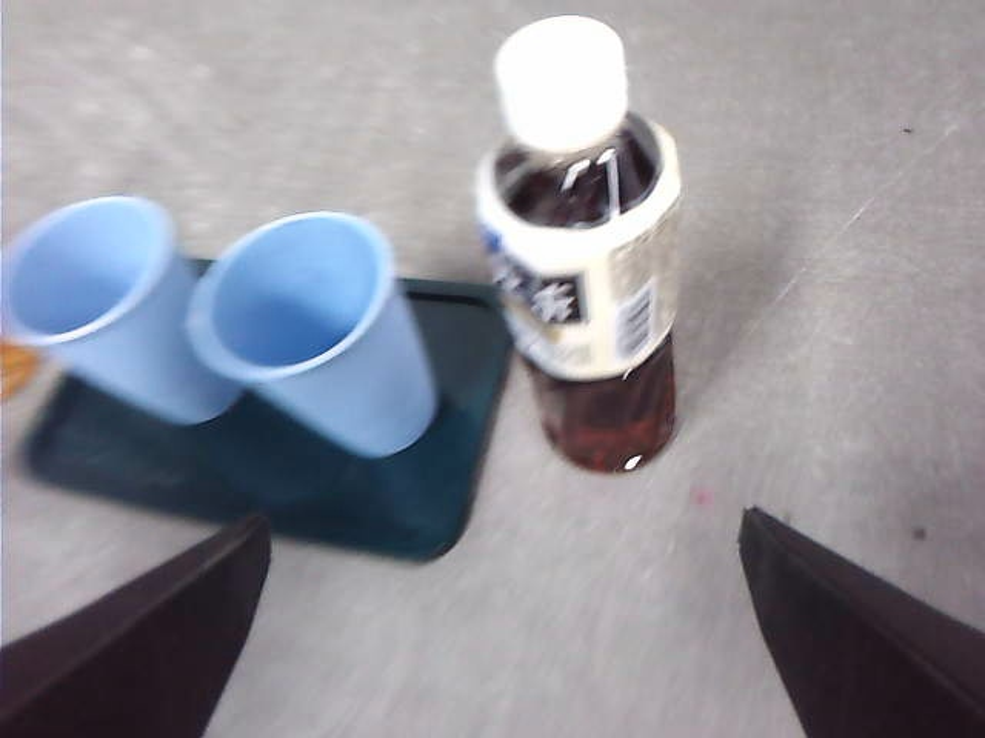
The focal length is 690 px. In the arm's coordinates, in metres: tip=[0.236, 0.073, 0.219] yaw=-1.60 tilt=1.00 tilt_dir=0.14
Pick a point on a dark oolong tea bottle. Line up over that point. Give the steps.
Dark oolong tea bottle: pixel (585, 291)
Where the gripper would land: (625, 717)
Offset right in the picture ≈ 0.012 m (measured parallel to the ground, though from here the point appears left of the landing spot)
Offset up in the picture ≈ 0.090 m
Picture right, in the arm's axes = (cos(yaw), sin(yaw)) = (cos(-1.60), sin(-1.60)) = (-0.029, -1.000)
Picture up, in the arm's axes = (-sin(yaw), cos(yaw)) = (1.000, -0.029)
Move = offset right * picture right + offset up * picture up = 0.012 * (-0.029, -1.000) + 0.090 * (1.000, -0.029) = (0.090, -0.015) m
New position = tip + move = (0.236, 0.073) + (0.090, -0.015) = (0.326, 0.058) m
Distance to move = sqrt(0.090^2 + (-0.015)^2) = 0.091 m
Lined up already (within 0.02 m)? 0.091 >= 0.02, so no
